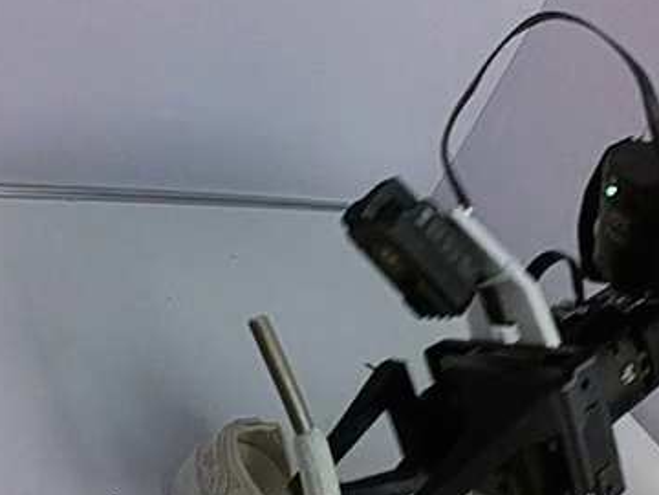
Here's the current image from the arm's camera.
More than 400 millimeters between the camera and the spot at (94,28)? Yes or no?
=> yes
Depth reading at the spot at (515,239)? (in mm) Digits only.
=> 995
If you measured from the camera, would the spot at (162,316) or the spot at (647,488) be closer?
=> spot at (162,316)
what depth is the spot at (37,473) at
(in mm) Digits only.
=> 363
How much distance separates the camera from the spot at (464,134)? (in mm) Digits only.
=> 1059
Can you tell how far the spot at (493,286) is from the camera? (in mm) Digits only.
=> 264
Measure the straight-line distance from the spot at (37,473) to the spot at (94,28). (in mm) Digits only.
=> 431
